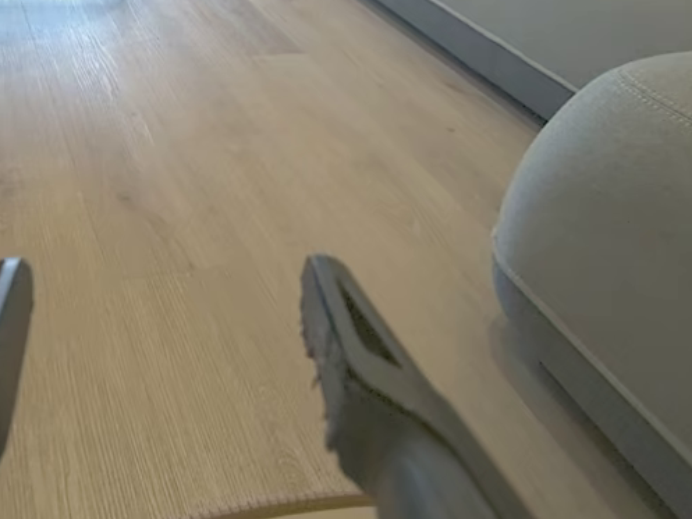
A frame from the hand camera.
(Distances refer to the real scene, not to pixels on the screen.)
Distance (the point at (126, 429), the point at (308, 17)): 117.0 centimeters
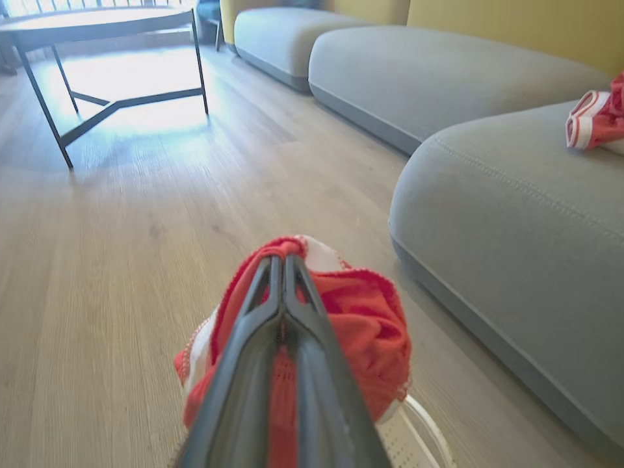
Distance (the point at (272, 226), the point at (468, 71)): 72.9 centimeters
